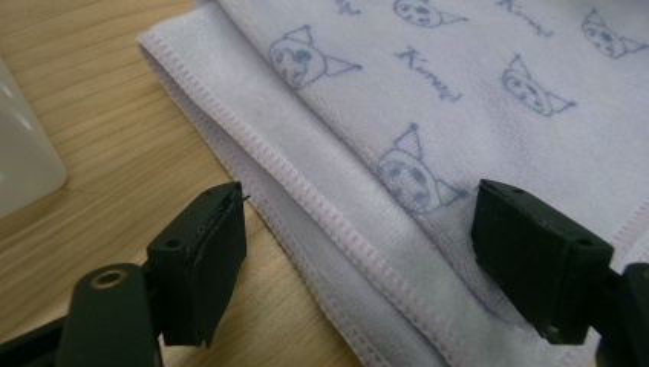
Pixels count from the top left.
> which one closer to camera, the surface at (153, 68) or the surface at (348, 72)?
The surface at (348, 72) is closer.
> Quick check: how far is the surface at (52, 233) from the surface at (348, 72)?
Roughly 10.4 cm in a straight line.
> From the camera's point of view, which is nearer: the surface at (155, 94) or the surface at (250, 113)?
It's the surface at (250, 113).
> What depth does the camera see the surface at (463, 92) at?
Roughly 10.1 cm from the viewpoint.
> In this photo, does the surface at (52, 233) lie less than 6 cm from the point the shot was taken from? Return a boolean.
False
> Could you tell me how far apart the surface at (250, 113) and the surface at (463, 92) really are?
Just about 6.8 cm.
> In the actual world, the surface at (155, 94) is how far from the surface at (559, 86)?
Around 14.8 cm.
